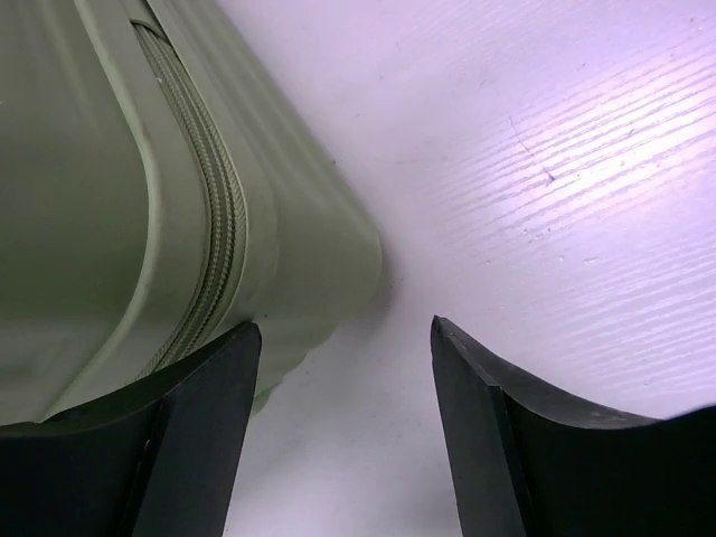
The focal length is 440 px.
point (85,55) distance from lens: 4.7 in.
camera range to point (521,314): 8.2 in.
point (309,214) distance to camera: 6.6 in.
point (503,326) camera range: 8.4 in.
